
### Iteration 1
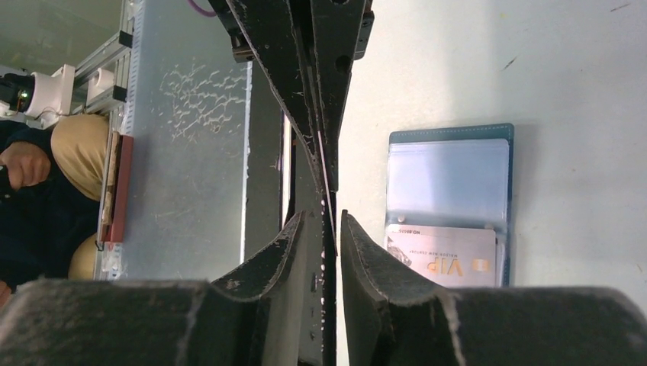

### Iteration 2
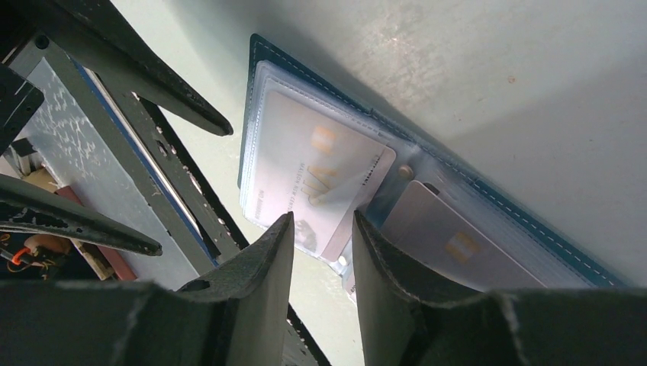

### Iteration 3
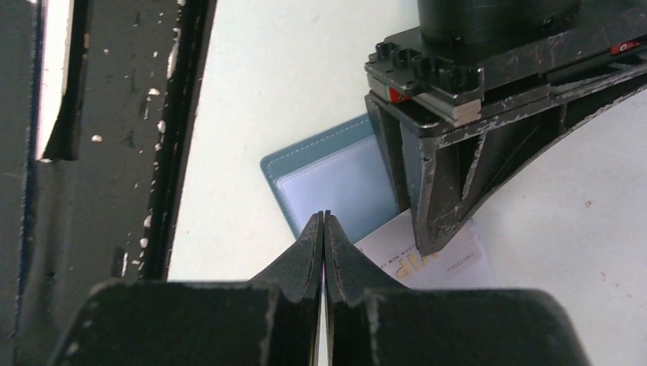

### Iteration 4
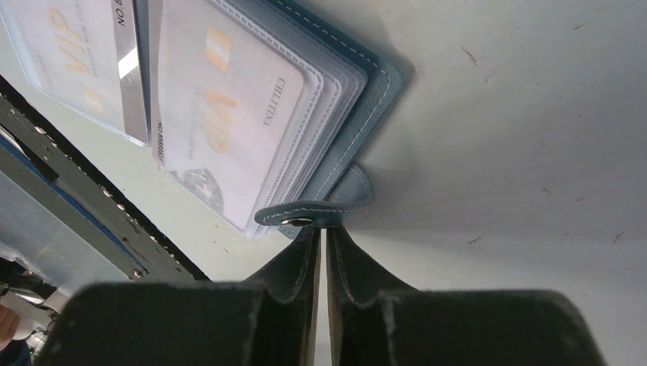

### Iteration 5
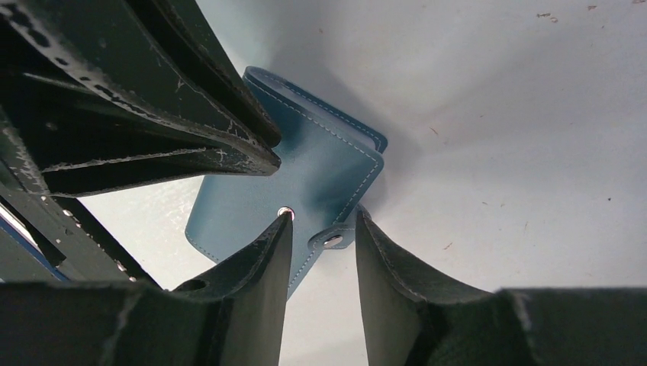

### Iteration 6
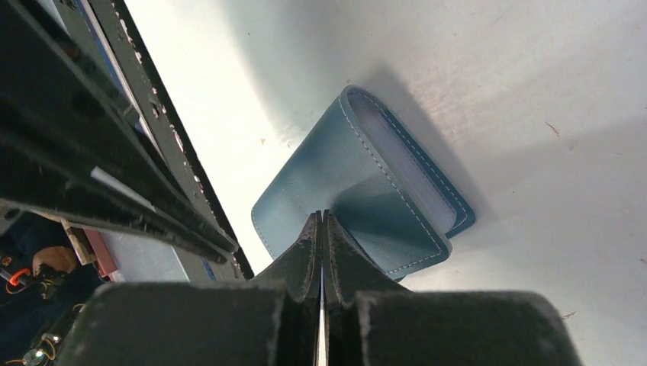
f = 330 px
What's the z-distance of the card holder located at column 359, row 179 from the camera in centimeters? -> 13.3
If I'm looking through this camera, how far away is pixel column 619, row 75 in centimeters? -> 8.9
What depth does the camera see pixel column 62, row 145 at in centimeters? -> 10.0
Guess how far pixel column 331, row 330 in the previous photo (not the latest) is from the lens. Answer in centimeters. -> 24.2
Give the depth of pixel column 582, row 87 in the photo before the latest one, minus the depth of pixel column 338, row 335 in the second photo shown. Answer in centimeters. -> -9.3
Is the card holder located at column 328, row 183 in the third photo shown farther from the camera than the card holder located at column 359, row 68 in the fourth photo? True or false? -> True.
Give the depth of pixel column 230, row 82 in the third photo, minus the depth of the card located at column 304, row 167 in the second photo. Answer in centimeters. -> 2.9
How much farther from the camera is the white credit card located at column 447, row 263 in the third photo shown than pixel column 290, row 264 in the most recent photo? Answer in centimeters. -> 10.3
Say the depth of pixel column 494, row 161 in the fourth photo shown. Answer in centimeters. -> 10.0
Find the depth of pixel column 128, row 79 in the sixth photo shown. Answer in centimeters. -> 29.6
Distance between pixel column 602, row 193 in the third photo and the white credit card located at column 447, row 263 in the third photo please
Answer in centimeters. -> 11.8
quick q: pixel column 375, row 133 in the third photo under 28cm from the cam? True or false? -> True.
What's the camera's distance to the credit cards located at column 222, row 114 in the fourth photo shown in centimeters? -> 10.9
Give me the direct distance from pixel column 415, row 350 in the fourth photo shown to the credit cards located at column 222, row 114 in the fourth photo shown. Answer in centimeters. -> 9.8
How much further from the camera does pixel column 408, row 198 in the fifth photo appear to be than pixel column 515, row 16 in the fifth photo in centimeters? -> 4.7
